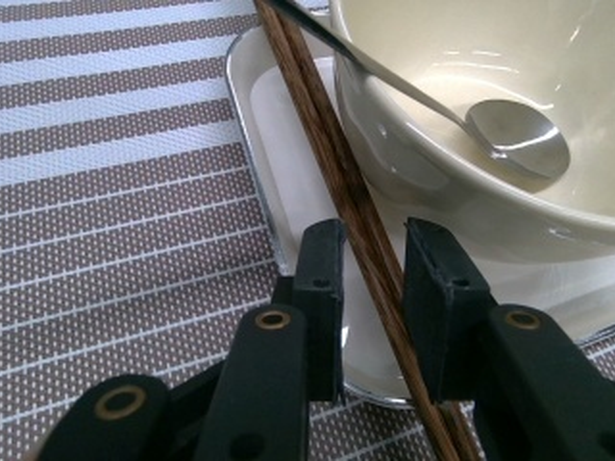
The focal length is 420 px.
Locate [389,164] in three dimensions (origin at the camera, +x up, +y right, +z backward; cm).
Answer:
(1.5, 1.9, -9.6)

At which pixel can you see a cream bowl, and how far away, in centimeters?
[596,116], 14.8 centimeters

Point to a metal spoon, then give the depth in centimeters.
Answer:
(517, 139), 15.1 centimeters

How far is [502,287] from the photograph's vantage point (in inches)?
5.53

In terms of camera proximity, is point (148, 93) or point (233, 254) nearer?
point (233, 254)

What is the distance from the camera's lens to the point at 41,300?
13.1 centimetres

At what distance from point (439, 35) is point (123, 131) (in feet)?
0.401

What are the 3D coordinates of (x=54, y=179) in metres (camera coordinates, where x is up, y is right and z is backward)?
(0.018, -0.088, -0.150)

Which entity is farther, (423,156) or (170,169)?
(170,169)

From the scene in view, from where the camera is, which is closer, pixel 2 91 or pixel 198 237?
pixel 198 237

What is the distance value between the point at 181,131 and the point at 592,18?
0.154m

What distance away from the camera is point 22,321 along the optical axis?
0.421 feet

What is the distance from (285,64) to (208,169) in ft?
0.158

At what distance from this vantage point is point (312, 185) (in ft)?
0.505

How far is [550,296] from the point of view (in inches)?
5.52

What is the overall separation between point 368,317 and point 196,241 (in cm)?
6.2

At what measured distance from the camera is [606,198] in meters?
0.133

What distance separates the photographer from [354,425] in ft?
0.397

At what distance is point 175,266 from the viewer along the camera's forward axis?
5.46 inches

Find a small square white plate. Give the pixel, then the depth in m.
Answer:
(279,123), 0.165 m
